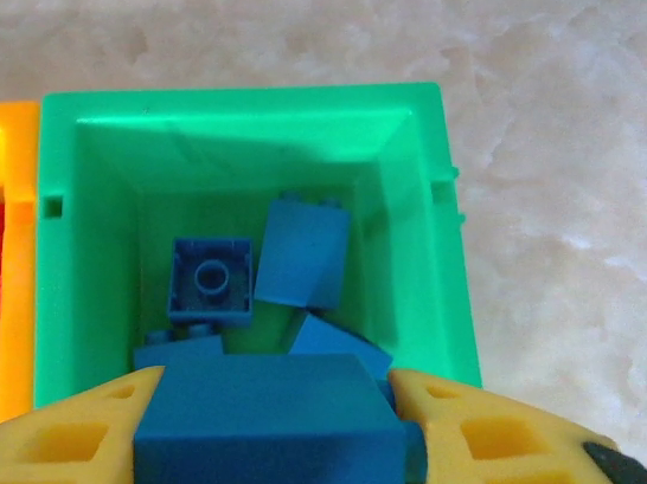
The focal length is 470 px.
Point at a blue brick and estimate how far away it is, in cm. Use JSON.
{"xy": [262, 415], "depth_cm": 6.1}
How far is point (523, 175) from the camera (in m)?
0.220
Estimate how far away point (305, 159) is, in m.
0.175
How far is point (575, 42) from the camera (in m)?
0.233
